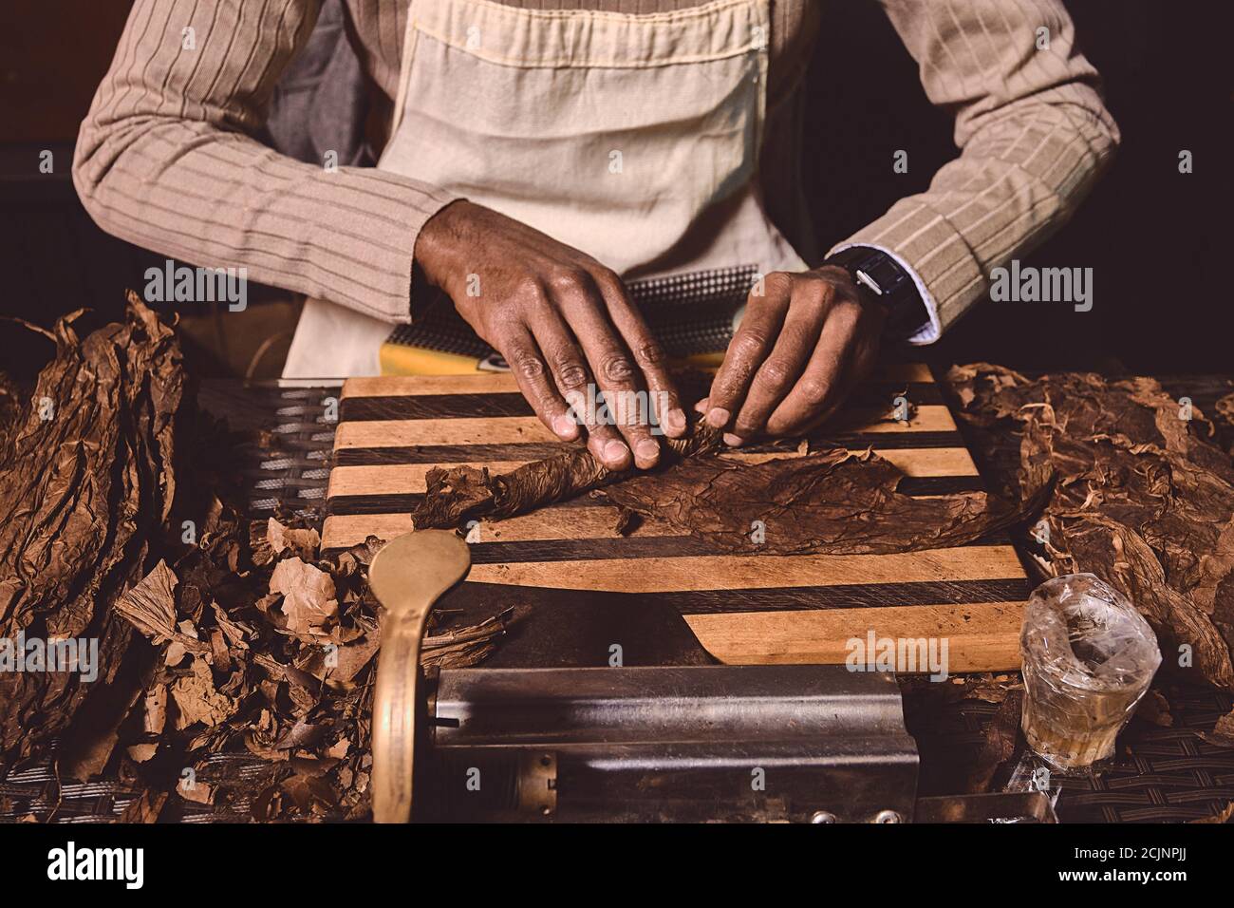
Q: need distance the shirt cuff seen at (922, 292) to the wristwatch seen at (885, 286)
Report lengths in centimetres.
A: 2.4 centimetres
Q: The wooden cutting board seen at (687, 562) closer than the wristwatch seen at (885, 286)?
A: Yes
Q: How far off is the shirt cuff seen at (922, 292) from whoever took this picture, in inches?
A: 36.8 inches
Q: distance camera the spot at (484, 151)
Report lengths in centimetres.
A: 97.7 centimetres
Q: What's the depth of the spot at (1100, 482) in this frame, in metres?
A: 0.818 metres
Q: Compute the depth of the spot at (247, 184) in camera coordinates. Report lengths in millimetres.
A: 910 millimetres
